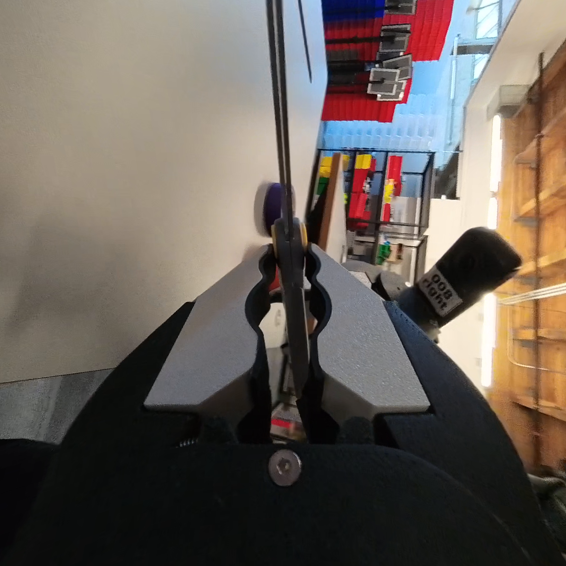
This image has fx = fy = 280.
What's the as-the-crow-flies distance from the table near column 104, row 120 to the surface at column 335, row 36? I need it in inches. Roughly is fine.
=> 174 inches
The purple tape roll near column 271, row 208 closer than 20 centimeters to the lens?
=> no
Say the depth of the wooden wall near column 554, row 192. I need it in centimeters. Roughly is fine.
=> 337 centimeters
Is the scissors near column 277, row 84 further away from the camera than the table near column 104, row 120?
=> no
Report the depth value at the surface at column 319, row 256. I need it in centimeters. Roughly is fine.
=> 12 centimeters
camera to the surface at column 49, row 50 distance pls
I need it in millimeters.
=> 132 millimeters
